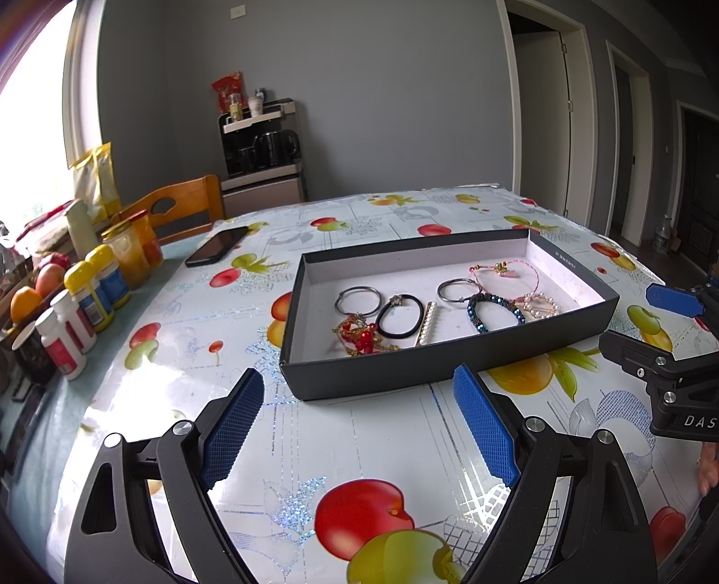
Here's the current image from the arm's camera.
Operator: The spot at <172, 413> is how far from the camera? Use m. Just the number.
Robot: 0.178
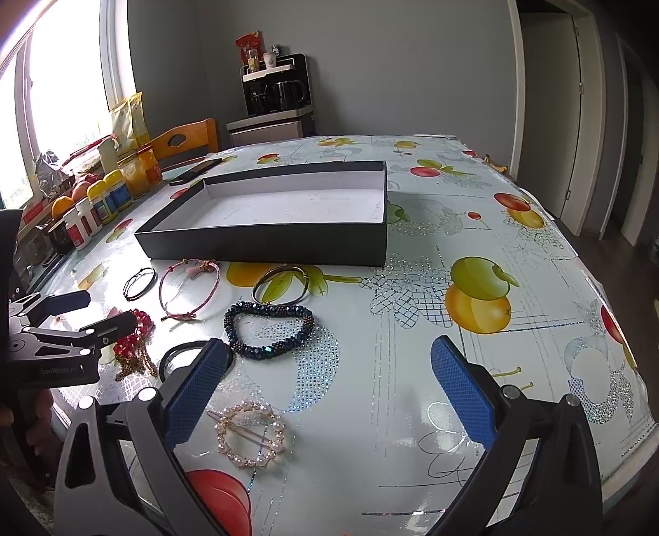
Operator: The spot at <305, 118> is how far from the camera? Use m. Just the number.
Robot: 1.150
